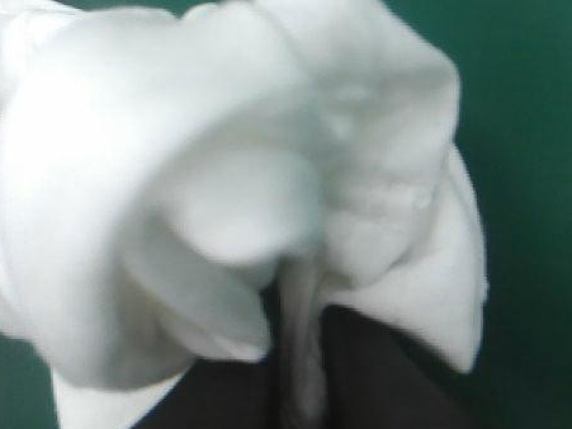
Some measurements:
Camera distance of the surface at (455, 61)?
11.7 cm
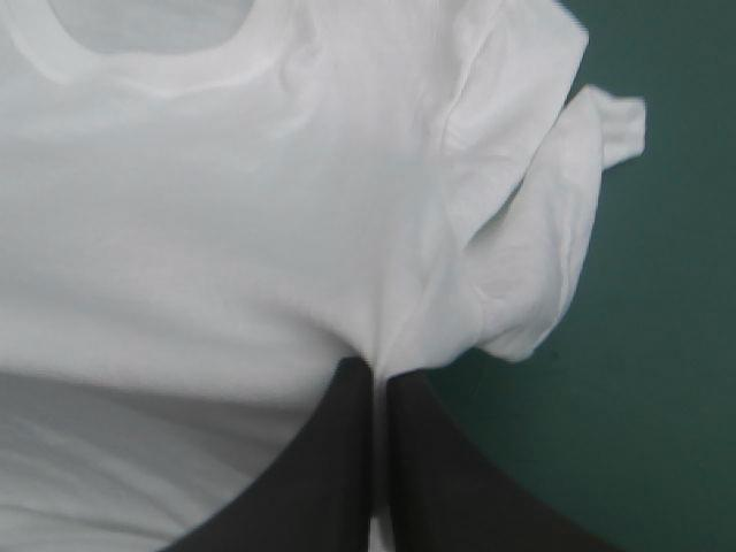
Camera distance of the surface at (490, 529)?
6.2 cm
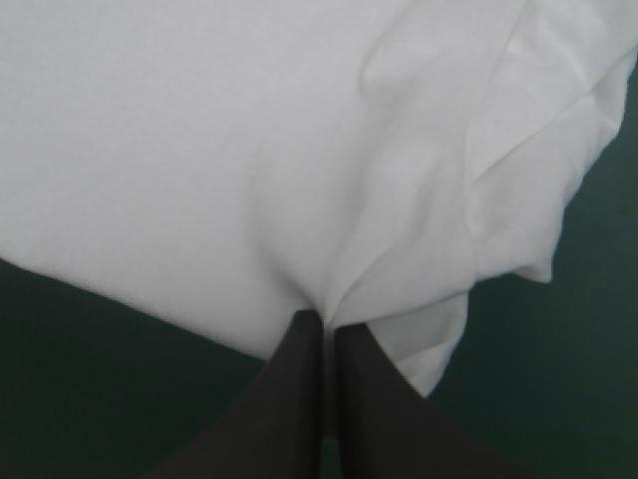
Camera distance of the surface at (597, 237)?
19.6 cm
